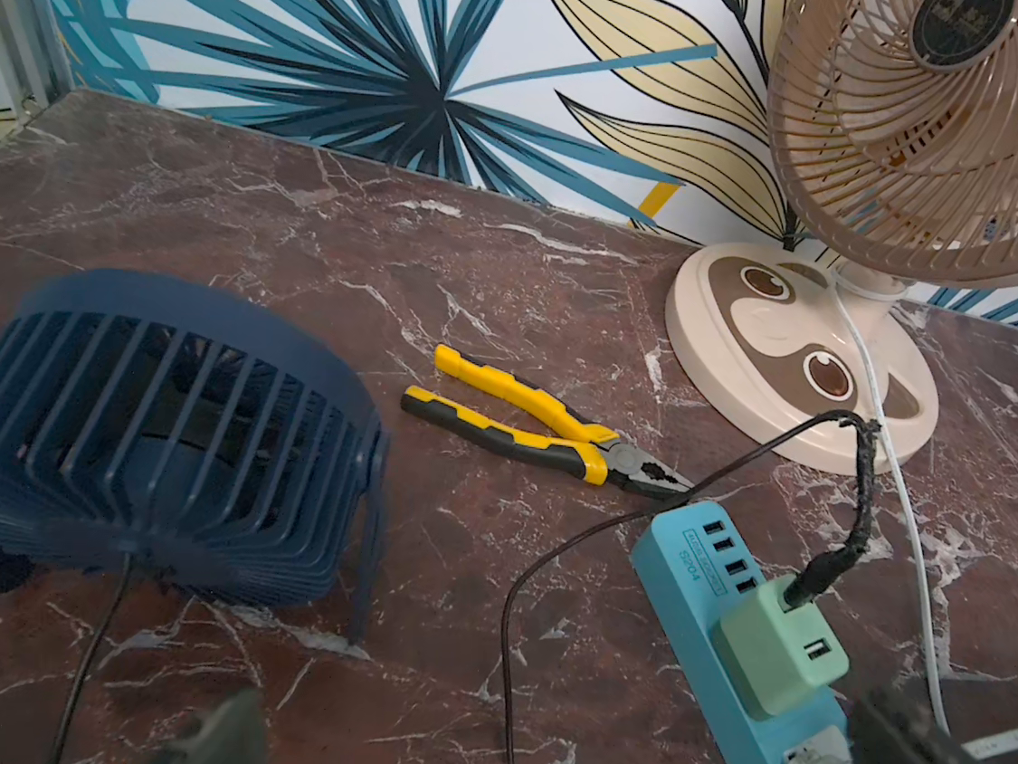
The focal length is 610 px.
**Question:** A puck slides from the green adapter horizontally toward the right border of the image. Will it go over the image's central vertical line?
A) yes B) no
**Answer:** B

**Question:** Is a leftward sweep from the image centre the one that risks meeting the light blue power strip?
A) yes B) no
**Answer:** B

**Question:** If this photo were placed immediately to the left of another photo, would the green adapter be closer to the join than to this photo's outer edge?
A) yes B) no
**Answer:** A

